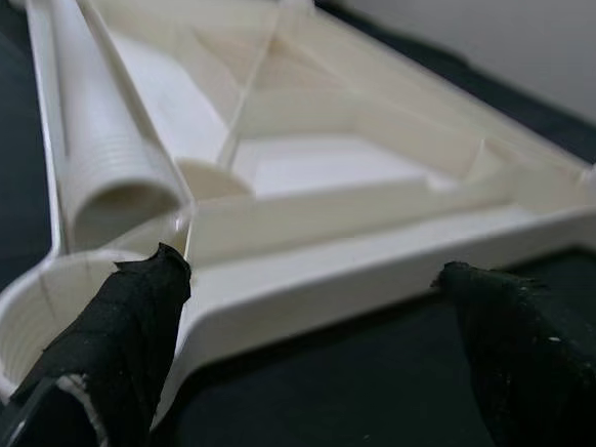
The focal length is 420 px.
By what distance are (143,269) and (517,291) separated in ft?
0.237

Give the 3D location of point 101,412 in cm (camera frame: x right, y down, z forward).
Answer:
(-2.9, 2.8, 6.1)

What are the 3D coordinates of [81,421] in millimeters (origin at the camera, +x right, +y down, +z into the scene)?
(-31, 28, 58)

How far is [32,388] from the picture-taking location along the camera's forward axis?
5.4 centimetres

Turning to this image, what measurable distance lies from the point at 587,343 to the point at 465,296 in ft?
0.090

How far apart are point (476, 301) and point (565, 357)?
0.066 feet

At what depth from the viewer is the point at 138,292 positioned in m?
0.075

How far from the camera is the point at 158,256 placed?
0.319 ft

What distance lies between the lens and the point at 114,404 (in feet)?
0.207

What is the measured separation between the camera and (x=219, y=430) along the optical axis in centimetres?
14.5

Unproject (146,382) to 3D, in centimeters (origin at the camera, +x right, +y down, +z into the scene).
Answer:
(-2.7, 2.9, 7.4)

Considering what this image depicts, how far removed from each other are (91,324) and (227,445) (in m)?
0.098

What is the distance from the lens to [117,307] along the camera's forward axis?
0.069 m

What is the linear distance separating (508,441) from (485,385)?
0.41 inches

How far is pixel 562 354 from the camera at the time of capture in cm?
6.7

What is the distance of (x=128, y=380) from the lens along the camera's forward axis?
67mm

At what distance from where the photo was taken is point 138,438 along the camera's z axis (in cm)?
7.1
